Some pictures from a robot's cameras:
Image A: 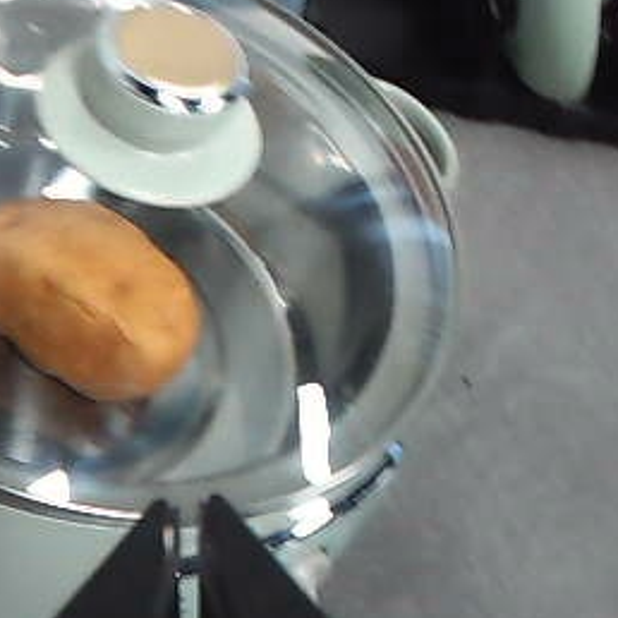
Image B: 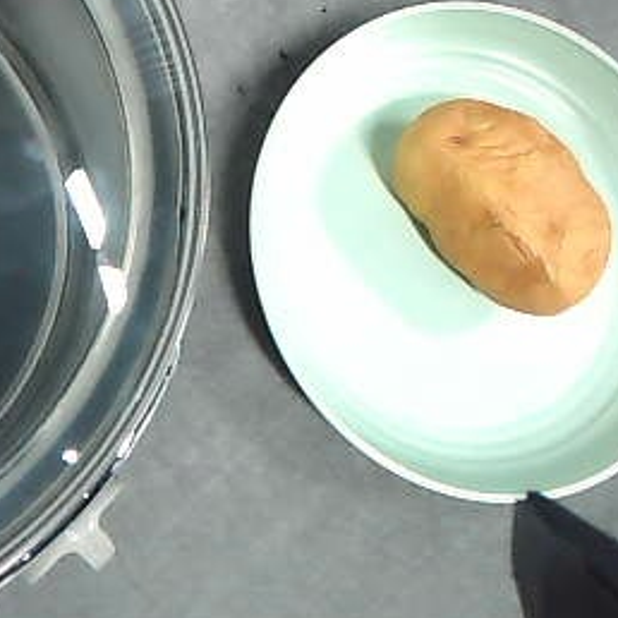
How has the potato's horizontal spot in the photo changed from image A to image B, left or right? Right.
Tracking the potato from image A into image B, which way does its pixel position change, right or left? Right.
